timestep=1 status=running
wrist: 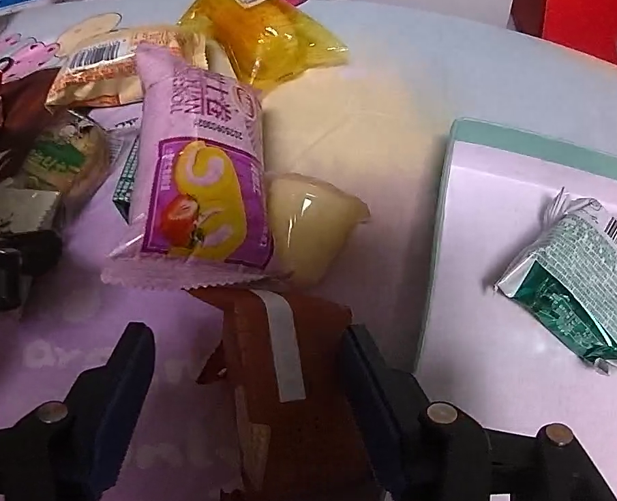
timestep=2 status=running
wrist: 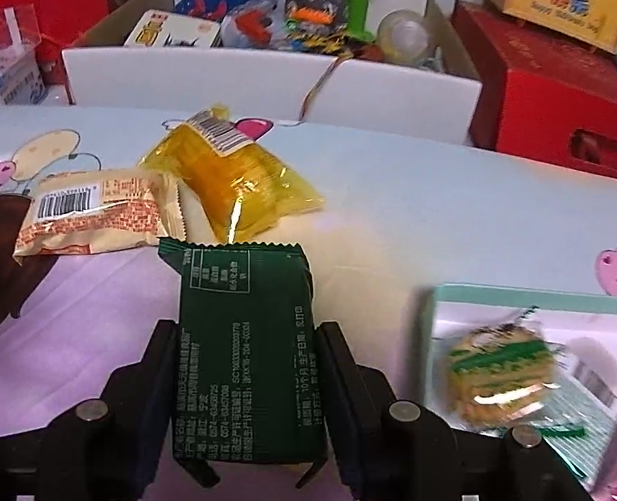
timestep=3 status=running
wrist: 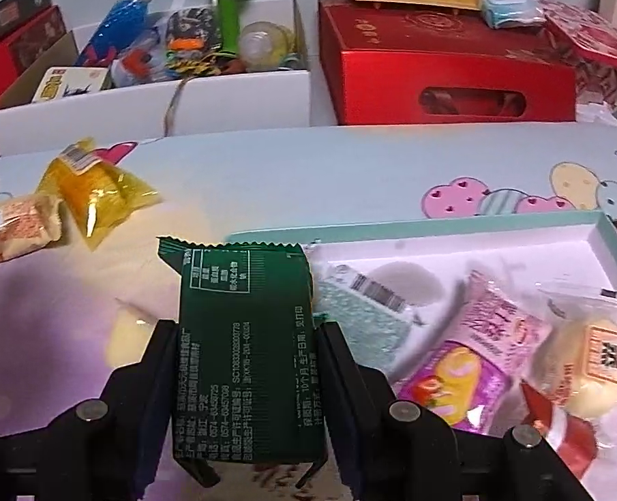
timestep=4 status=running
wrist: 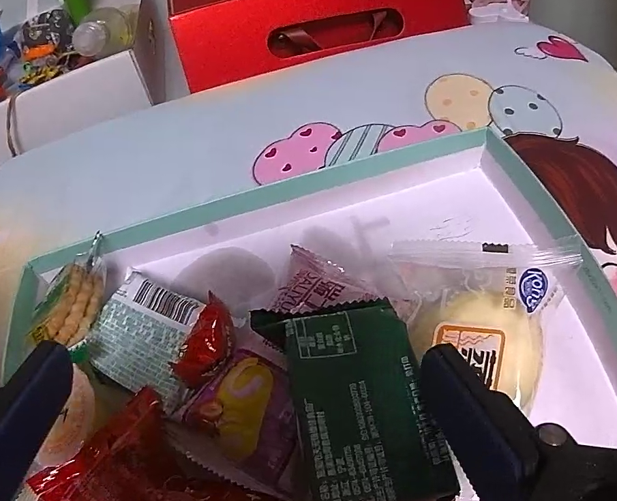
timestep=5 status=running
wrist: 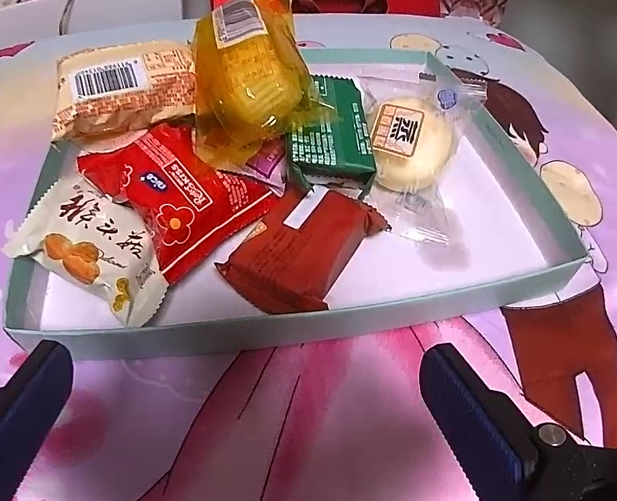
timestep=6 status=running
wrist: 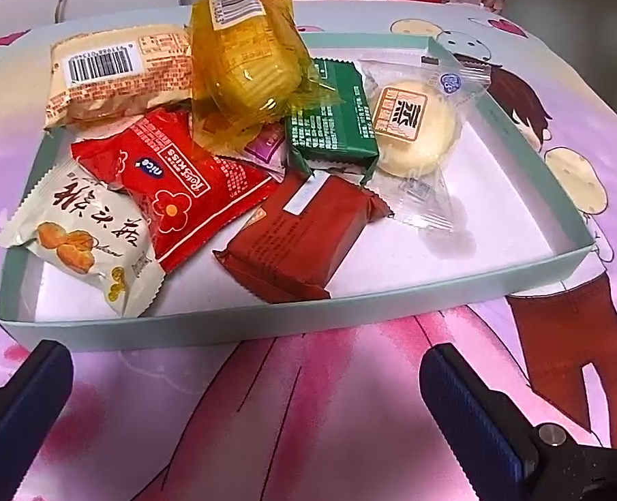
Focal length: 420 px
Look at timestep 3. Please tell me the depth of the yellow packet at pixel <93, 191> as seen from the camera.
Looks like 287mm.

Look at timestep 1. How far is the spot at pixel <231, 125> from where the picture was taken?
I'd say 148mm.

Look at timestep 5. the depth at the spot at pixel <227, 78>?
Approximately 169mm.

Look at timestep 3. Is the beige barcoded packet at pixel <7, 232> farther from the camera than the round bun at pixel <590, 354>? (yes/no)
Yes.

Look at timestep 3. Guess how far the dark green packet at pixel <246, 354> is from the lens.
Roughly 112mm from the viewpoint.

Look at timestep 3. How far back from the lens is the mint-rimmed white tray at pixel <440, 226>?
I'd say 276mm.

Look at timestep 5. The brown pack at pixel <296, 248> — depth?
Depth: 187mm.

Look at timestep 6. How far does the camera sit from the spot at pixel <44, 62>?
Its depth is about 306mm.

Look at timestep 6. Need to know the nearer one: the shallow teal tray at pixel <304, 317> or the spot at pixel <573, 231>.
The shallow teal tray at pixel <304, 317> is nearer the lens.

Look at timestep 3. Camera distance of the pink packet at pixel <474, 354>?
Estimated at 194mm.

